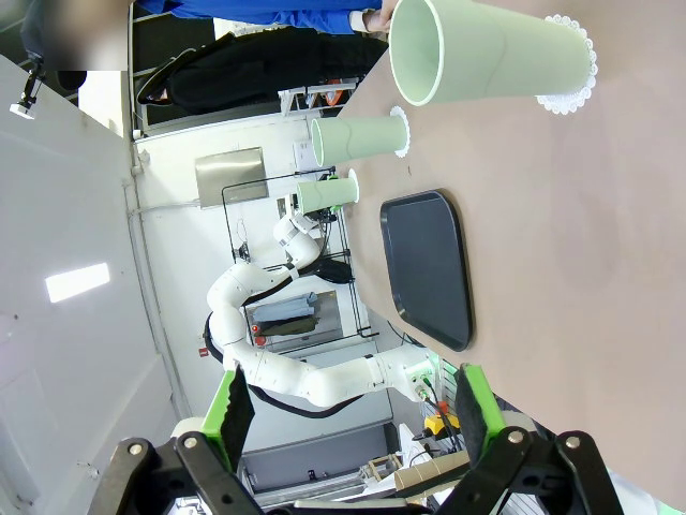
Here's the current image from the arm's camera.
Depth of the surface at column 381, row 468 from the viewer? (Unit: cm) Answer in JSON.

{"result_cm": 360.8}

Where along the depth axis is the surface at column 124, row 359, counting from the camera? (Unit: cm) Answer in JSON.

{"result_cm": 304.6}

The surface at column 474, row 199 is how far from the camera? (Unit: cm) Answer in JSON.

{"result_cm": 50.2}

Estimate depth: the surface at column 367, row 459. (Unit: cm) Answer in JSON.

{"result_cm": 509.5}

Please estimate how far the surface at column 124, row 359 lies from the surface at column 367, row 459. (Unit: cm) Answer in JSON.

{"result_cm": 361.1}

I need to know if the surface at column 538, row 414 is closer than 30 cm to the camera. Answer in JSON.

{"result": false}

